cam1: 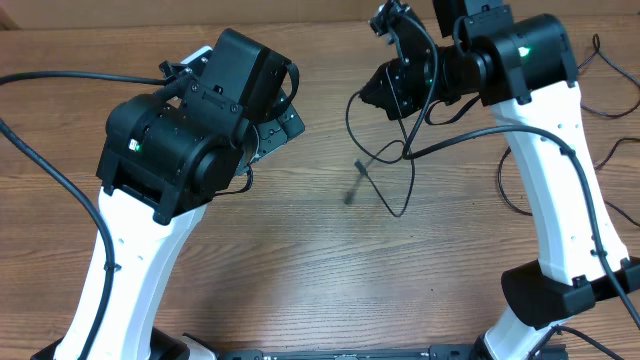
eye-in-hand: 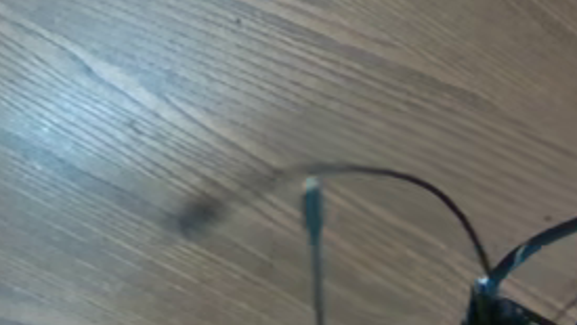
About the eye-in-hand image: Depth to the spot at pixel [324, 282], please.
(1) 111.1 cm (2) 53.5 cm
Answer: (2) 53.5 cm
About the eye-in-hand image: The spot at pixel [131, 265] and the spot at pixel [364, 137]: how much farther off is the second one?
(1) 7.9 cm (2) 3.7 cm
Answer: (1) 7.9 cm
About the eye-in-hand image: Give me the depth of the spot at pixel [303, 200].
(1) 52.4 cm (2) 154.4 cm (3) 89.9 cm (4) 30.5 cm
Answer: (1) 52.4 cm
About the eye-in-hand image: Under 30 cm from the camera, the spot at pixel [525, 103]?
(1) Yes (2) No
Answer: (2) No
